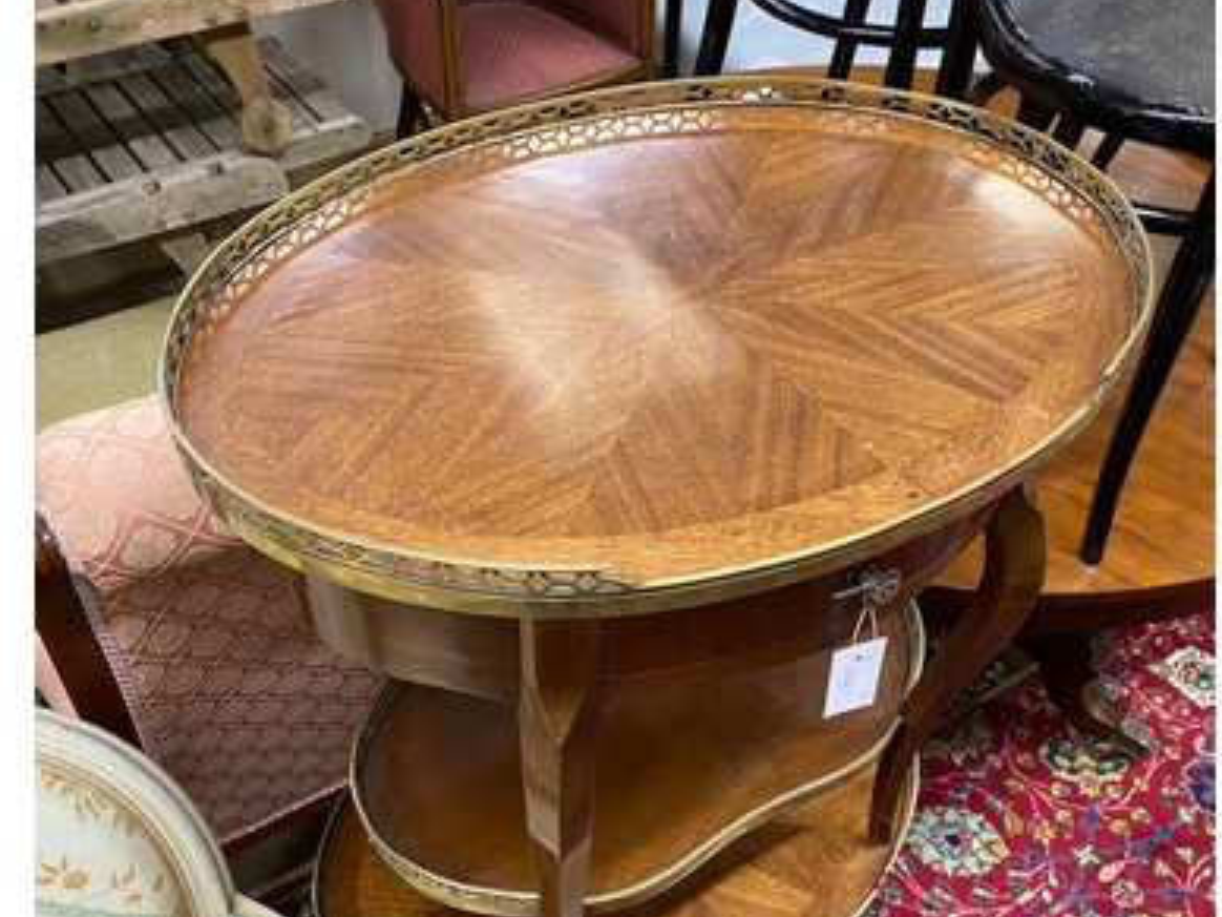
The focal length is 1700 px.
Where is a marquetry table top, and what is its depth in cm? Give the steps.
Pixel: (653, 345)
Endpoints: (171, 411), (1144, 269)
Apparent size = sqrt((1144 - 171)**2 + (411 - 269)**2) = 983 px
Actual size ~ 62.4 cm
Depth = focal length * actual size / apparent size = 1700 * 62.4 / 983 = 107.9 cm
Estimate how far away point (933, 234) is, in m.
1.17
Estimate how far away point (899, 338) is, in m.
1.08
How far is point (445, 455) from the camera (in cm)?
99.4
